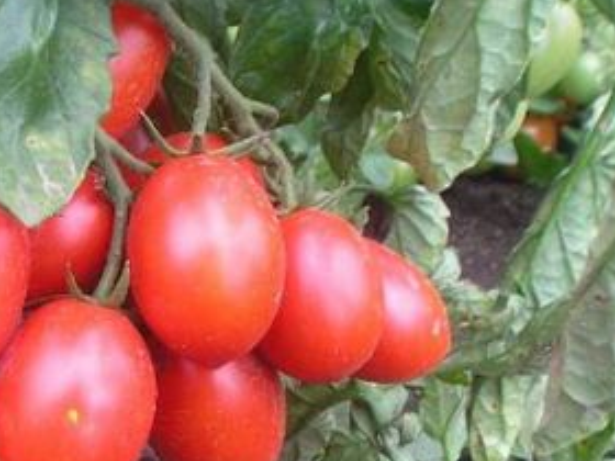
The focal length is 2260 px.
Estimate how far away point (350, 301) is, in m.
0.588
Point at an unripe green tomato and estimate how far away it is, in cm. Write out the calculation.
Location: (554, 49)
Endpoints: (532, 97), (572, 5)
Apparent size = sqrt((572 - 532)**2 + (97 - 5)**2) = 100 px
True size ~ 4.7 cm
Depth = focal length * true size / apparent size = 2260 * 4.7 / 100 = 106.2 cm
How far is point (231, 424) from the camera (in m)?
0.605
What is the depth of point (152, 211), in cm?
57.8
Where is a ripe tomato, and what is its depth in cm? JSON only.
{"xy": [71, 407], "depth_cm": 56.9}
